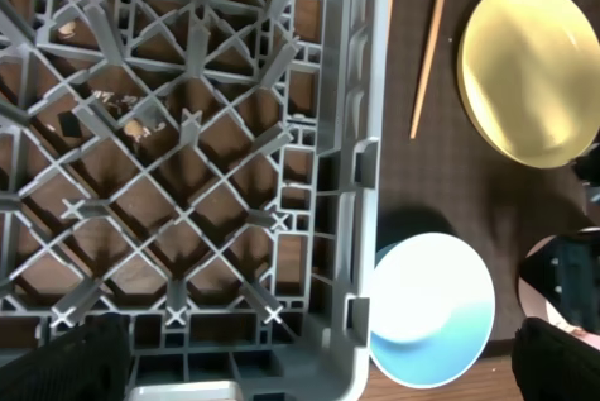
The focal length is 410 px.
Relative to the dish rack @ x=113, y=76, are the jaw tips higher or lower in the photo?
lower

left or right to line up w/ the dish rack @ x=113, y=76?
left

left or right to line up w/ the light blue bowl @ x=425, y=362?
right

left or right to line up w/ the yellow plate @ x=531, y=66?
right

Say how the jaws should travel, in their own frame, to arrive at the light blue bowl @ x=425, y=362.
8.5 cm right, 20.3 cm down, 17.0 cm forward

